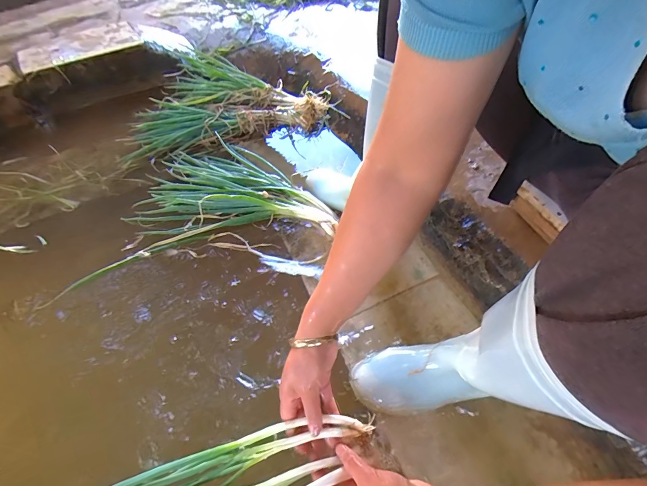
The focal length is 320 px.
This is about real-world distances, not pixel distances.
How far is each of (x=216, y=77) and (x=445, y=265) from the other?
0.802 meters

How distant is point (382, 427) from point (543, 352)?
0.289m

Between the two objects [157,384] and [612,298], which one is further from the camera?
[157,384]

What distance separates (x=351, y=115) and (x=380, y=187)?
0.553 metres

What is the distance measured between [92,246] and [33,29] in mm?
1019

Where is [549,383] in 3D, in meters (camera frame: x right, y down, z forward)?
(0.161, 0.100, 0.229)

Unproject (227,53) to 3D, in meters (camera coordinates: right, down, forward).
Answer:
(-0.307, -0.605, 1.026)

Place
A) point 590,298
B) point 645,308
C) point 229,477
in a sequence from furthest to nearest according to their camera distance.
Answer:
point 229,477 > point 590,298 > point 645,308

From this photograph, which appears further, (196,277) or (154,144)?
(154,144)

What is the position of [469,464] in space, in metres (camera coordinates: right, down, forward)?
(0.190, 0.287, 0.416)

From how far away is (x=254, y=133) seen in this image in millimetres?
828

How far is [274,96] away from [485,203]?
0.610 m

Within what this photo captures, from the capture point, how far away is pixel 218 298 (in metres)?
0.539

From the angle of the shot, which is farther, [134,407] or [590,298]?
[134,407]

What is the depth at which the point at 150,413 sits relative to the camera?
44.3cm

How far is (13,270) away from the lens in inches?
23.98

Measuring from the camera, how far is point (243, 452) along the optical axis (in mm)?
403

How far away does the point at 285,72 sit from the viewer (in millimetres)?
983

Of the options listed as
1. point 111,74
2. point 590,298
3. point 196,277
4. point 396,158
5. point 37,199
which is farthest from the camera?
point 111,74

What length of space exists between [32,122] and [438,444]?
118.6 centimetres

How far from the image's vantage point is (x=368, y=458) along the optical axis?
412mm

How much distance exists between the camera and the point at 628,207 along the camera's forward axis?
16.4 centimetres

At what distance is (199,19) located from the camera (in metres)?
1.127
